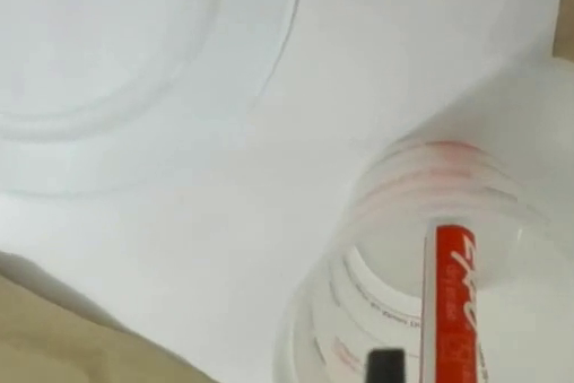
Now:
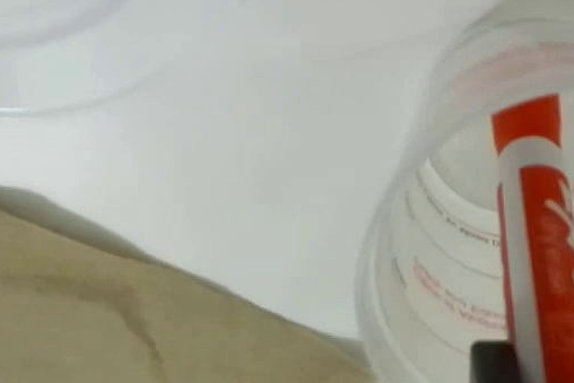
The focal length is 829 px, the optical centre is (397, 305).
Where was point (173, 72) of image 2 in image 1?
[166, 176]
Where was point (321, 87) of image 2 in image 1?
[290, 203]
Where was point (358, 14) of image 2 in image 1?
[328, 149]
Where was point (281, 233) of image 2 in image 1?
[240, 318]
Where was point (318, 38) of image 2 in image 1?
[292, 165]
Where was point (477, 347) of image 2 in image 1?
moved
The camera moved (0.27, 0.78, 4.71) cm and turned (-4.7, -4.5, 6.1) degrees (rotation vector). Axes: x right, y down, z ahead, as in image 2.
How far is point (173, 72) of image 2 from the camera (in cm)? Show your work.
Match in image 1: (166, 176)
Lens distortion: small
With the camera's turn undone = (166, 176) rotated by (4.7, 4.5, -6.1) degrees = (216, 131)
Shift in y = 131 − 72 = 59 px
Pixels from centre = 131 − 305 = -174 px
Depth = (focal length × move down − pixels from centre × move ahead) ÷ shift = (829 × 0.78 − (-174) × 4.71) ÷ 59 = (646.62 − (-819.54)) ÷ 59 = 1466.16 ÷ 59 = 24.9 cm
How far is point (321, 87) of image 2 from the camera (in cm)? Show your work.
Match in image 1: (290, 203)
Lens distortion: small
With the camera's turn undone = (290, 203) rotated by (4.7, 4.5, -6.1) degrees = (341, 143)
Shift in y = 143 − 87 = 56 px
Pixels from centre = 143 − 305 = -162 px
Depth = (focal length × move down − pixels from centre × move ahead) ÷ shift = (829 × 0.78 − (-162) × 4.71) ÷ 56 = (646.62 − (-763.02)) ÷ 56 = 1409.64 ÷ 56 = 25.2 cm
